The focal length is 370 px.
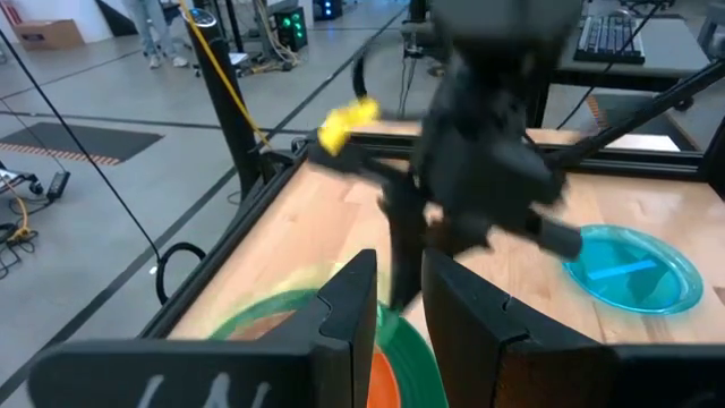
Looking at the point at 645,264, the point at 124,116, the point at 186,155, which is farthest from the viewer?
the point at 124,116

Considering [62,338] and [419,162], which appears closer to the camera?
[419,162]

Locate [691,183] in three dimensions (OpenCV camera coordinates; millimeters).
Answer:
(562, -44, 627)

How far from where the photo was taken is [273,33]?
4.94 m

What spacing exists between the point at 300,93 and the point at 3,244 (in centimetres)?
266.3

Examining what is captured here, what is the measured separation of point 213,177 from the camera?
8.226ft

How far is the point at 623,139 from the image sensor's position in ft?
2.45

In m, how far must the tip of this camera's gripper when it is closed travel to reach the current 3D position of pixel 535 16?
0.12

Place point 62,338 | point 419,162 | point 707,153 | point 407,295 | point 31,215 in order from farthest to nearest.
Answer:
1. point 31,215
2. point 62,338
3. point 707,153
4. point 407,295
5. point 419,162

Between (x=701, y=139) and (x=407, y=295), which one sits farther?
(x=701, y=139)

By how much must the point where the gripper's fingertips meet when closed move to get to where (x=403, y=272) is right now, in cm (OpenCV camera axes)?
(1.5, 2.4, 13.6)

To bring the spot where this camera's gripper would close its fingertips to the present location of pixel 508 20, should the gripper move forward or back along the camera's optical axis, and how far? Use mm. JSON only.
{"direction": "forward", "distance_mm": 40}

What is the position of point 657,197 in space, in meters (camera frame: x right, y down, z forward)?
(0.482, -0.017, 0.600)

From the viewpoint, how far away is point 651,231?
53.6cm

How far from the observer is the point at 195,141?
301.2 centimetres

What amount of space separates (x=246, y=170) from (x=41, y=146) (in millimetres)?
2587

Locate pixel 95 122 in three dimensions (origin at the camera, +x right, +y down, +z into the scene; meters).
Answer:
(-2.576, -0.814, 3.464)

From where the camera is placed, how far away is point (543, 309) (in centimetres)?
43.8

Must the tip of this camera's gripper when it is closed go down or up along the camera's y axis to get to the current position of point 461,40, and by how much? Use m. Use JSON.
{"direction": "up", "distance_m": 0.093}

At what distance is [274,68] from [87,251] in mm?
3301

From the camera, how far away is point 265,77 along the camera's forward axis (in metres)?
4.37

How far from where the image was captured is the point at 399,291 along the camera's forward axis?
0.25 m

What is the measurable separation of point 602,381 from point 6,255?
9.060 feet

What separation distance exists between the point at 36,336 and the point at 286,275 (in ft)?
5.54

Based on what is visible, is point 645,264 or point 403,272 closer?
point 403,272

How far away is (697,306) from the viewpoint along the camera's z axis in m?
0.43

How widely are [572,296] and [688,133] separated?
2879mm
